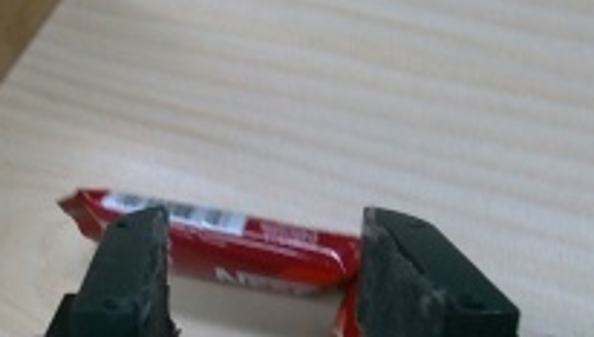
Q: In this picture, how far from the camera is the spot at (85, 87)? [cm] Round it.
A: The spot at (85, 87) lies at roughly 20 cm from the camera.
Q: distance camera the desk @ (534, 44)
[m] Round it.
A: Seen from the camera, the desk @ (534, 44) lies at a depth of 0.20 m.
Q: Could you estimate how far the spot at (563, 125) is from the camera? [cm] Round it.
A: In this image, the depth of the spot at (563, 125) is roughly 18 cm.
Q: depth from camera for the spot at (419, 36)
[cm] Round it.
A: The spot at (419, 36) is at a depth of 20 cm.
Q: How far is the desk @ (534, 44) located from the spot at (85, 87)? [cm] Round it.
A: The distance separating the desk @ (534, 44) and the spot at (85, 87) is roughly 14 cm.
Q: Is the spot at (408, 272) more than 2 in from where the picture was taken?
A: yes
